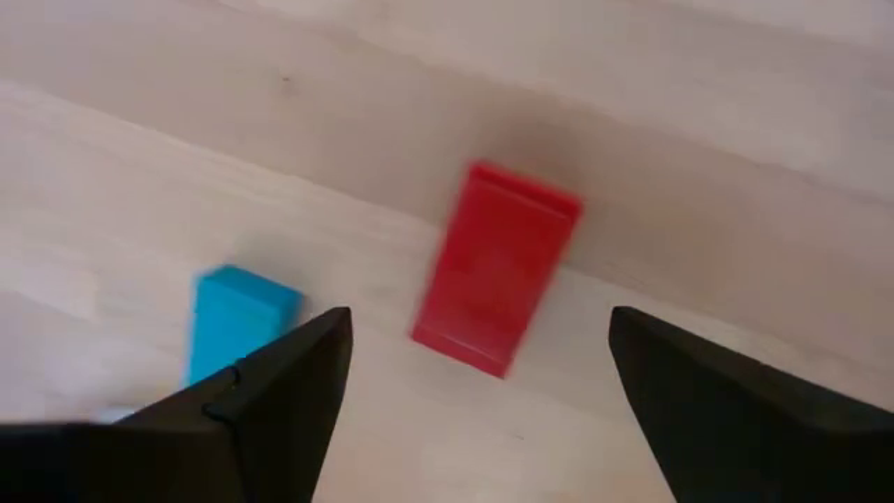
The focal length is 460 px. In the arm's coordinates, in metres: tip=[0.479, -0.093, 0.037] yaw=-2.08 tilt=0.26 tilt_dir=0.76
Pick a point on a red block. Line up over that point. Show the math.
Red block: pixel (517, 215)
Where the gripper would land: (503, 284)
Gap right in the image ≈ 0.003 m
Gap up in the image ≈ 0.021 m
Image right, in the arm's axes = (cos(yaw), sin(yaw)) = (cos(-2.08), sin(-2.08)) = (-0.487, -0.873)
Image up, in the arm's axes = (-sin(yaw), cos(yaw)) = (0.873, -0.487)
Move = gap right × image right + gap up × image up = 0.003 × (-0.487, -0.873) + 0.021 × (0.873, -0.487) = (0.017, -0.013) m
New position = tip + move = (0.479, -0.093) + (0.017, -0.013) = (0.496, -0.106) m
Distance to move = √(0.017² + (-0.013)²) = 0.021 m
Lined up before moving (within 0.02 m)? 0.021 ≥ 0.02, so no
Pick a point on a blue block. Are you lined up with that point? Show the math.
Blue block: pixel (246, 308)
Where the gripper would land: (503, 284)
Gap right in the image ≈ -0.089 m
Gap up in the image ≈ -0.017 m
Image right, in the arm's axes = (cos(yaw), sin(yaw)) = (cos(-2.08), sin(-2.08)) = (-0.487, -0.873)
Image up, in the arm's axes = (-sin(yaw), cos(yaw)) = (0.873, -0.487)
Move = gap right × image right + gap up × image up = -0.089 × (-0.487, -0.873) + (-0.017) × (0.873, -0.487) = (0.029, 0.086) m
New position = tip + move = (0.479, -0.093) + (0.029, 0.086) = (0.508, -0.007) m
Distance to move = √(0.029² + 0.086²) = 0.091 m
Lined up (within 0.02 m)? 0.091 ≥ 0.02, so no
